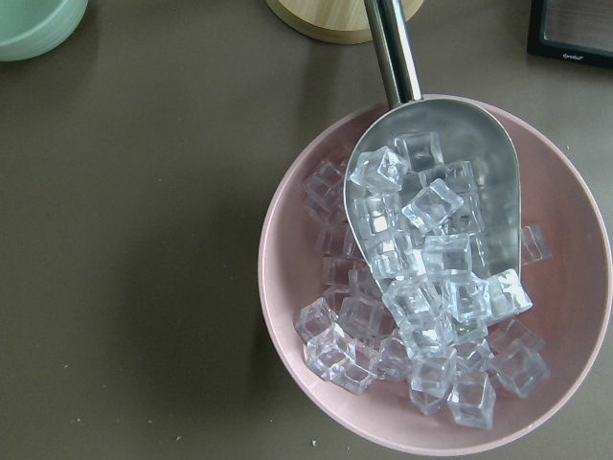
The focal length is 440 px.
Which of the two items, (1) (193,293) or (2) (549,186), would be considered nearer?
(2) (549,186)

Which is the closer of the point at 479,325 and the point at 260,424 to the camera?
the point at 479,325

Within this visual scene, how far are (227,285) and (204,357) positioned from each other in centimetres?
5.6

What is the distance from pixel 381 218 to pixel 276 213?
0.197 ft

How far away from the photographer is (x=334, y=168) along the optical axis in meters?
0.28

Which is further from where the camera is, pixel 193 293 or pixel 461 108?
pixel 193 293

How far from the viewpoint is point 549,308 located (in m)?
0.28

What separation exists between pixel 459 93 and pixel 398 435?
0.26 meters

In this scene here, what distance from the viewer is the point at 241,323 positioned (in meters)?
0.33

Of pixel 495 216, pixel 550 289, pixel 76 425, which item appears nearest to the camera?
pixel 495 216

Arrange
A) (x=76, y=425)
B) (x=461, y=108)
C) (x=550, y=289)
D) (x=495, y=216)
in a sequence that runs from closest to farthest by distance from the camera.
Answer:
(x=461, y=108) < (x=495, y=216) < (x=550, y=289) < (x=76, y=425)

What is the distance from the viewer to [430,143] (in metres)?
0.26

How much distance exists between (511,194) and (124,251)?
27.1 centimetres

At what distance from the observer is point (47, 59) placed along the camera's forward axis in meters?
0.35

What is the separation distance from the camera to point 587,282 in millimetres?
260

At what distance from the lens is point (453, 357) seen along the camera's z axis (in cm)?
25.8

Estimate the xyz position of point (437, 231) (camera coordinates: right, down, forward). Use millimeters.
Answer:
(74, 2, 253)

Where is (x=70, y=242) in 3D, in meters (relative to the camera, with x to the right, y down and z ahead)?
(-0.179, 0.011, 0.334)

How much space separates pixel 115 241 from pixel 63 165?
0.07 meters

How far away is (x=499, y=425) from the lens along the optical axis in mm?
244

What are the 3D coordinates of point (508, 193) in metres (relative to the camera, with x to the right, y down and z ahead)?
(0.114, -0.020, 0.253)

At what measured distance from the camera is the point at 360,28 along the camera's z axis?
35.1 cm

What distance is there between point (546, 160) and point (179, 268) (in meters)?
0.26
